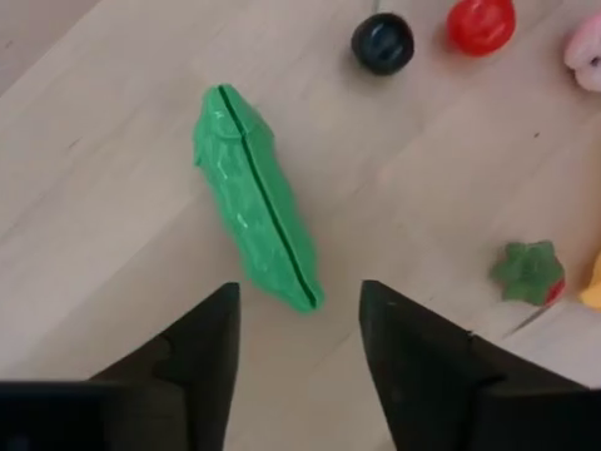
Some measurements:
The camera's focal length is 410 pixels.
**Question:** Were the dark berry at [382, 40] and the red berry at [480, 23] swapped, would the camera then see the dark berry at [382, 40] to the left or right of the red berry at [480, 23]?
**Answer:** right

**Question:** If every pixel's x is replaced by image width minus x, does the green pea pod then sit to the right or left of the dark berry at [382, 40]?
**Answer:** right

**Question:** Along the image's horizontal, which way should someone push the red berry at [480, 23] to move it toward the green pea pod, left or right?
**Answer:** left

